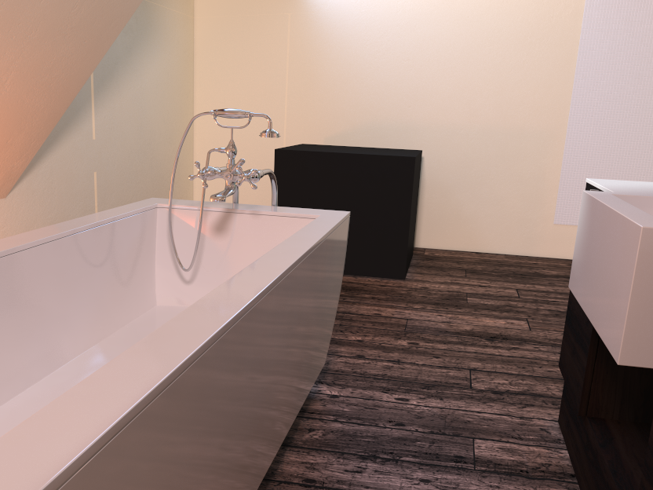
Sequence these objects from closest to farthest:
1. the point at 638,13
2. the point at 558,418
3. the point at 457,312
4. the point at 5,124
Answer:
1. the point at 558,418
2. the point at 5,124
3. the point at 457,312
4. the point at 638,13

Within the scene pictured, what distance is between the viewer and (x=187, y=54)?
5.32 m

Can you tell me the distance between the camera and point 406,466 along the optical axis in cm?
207

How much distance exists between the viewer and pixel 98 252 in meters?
2.18

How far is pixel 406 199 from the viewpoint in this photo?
424 cm

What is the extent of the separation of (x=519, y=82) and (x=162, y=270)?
341 centimetres

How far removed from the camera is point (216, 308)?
131cm

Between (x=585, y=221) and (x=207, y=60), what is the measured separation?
422cm

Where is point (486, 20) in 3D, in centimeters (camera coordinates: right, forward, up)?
(114, 502, 161)

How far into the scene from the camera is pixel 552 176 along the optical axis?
5133mm

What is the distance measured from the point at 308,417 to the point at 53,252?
1001 mm

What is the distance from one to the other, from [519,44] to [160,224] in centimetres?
341

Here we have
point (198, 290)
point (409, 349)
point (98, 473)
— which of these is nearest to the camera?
point (98, 473)

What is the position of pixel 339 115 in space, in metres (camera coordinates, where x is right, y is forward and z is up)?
(0.10, 5.33, 0.98)

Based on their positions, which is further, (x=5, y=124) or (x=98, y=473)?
(x=5, y=124)

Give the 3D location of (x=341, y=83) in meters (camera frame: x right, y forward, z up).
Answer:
(0.11, 5.29, 1.22)

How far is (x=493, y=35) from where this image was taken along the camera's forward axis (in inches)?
198

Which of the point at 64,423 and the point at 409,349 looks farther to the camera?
the point at 409,349

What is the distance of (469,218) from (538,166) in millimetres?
628

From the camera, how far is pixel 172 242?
8.12ft

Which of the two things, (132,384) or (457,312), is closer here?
(132,384)

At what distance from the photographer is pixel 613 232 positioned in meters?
1.46

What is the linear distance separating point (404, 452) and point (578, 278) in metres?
0.79
